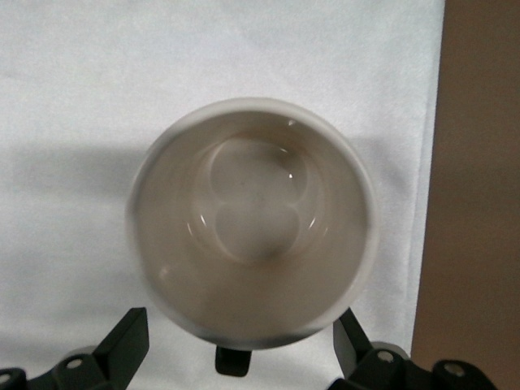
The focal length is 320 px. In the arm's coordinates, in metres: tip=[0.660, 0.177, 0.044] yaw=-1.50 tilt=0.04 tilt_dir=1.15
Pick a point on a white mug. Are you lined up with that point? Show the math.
White mug: at (253, 223)
Where the gripper would land: (241, 310)
Error right in the image ≈ 0.005 m
Error up in the image ≈ 0.039 m
Image right, in the arm's axes = (cos(yaw), sin(yaw)) = (cos(-1.50), sin(-1.50)) = (0.071, -0.997)
Image up, in the arm's axes = (-sin(yaw), cos(yaw)) = (0.997, 0.071)
Move = error right × image right + error up × image up = 0.005 × (0.071, -0.997) + 0.039 × (0.997, 0.071) = (0.039, -0.002) m
Target = tip + move = (0.660, 0.177) + (0.039, -0.002) = (0.699, 0.175) m
Distance to move = √(0.039² + (-0.002)²) = 0.039 m
Lined up (within 0.02 m)? 0.039 ≥ 0.02, so no
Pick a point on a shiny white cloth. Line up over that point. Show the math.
Shiny white cloth: at (98, 75)
Where the gripper would land: (241, 310)
Error right in the image ≈ -0.091 m
Error up in the image ≈ 0.132 m
Image right, in the arm's axes = (cos(yaw), sin(yaw)) = (cos(-1.50), sin(-1.50)) = (0.071, -0.997)
Image up, in the arm's axes = (-sin(yaw), cos(yaw)) = (0.997, 0.071)
Move = error right × image right + error up × image up = -0.091 × (0.071, -0.997) + 0.132 × (0.997, 0.071) = (0.125, 0.100) m
Target = tip + move = (0.660, 0.177) + (0.125, 0.100) = (0.785, 0.277) m
Distance to move = √(0.125² + 0.100²) = 0.160 m
Already lined up (within 0.02 m)? 0.160 ≥ 0.02, so no
